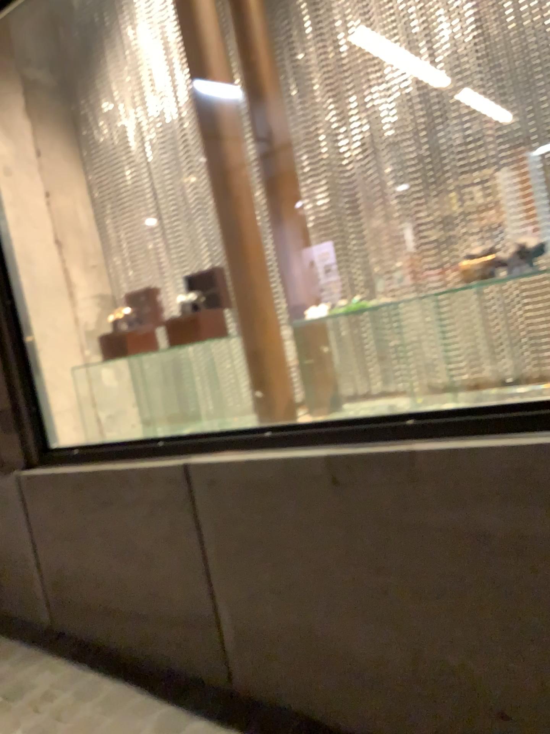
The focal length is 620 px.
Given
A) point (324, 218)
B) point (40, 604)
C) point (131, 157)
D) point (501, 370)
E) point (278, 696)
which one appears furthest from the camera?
point (131, 157)

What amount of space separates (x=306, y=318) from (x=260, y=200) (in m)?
0.38

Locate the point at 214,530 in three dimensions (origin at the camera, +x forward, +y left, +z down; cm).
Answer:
(173, 16, 48)

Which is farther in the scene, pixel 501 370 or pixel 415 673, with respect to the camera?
pixel 501 370

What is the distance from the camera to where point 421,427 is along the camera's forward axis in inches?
55.5

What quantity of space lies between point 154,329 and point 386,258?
0.89 m

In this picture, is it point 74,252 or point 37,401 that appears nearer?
point 37,401

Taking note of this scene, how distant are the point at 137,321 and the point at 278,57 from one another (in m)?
1.04

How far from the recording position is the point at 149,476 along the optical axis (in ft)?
6.02

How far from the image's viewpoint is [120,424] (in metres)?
2.62

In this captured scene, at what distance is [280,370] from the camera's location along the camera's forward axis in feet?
5.71

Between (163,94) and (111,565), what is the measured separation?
171cm

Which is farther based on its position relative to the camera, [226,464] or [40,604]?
[40,604]

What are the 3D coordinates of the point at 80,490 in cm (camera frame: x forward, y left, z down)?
(202, 63, 43)

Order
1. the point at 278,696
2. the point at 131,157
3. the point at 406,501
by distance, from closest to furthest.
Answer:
the point at 406,501 < the point at 278,696 < the point at 131,157

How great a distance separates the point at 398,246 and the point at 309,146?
0.45 meters

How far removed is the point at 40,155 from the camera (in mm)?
2428

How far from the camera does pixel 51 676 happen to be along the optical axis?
1.90 meters

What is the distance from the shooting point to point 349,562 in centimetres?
150

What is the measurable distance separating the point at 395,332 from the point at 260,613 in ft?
3.09

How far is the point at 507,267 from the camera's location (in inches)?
62.1

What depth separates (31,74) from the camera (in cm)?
241

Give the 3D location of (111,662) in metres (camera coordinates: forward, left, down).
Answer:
(1.95, 0.51, 0.95)
